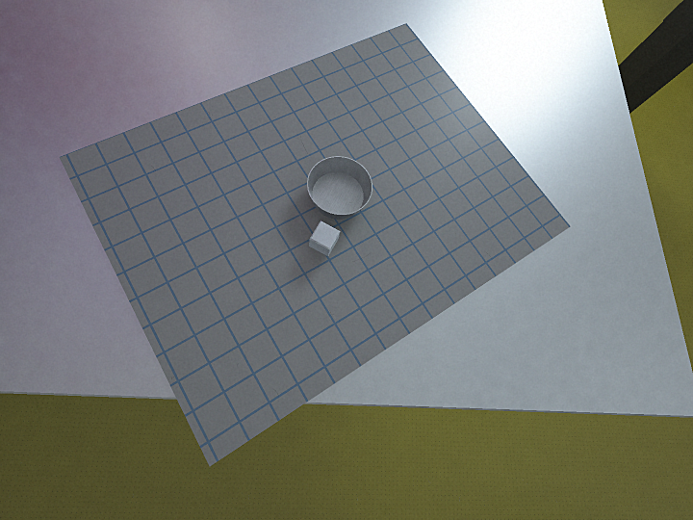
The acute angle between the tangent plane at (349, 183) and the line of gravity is 89°.
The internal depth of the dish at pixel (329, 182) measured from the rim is 27 mm.
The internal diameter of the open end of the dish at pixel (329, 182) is 81 mm.
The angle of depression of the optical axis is 71°.
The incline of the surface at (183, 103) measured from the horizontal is 2°.
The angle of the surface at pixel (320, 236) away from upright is 89°.
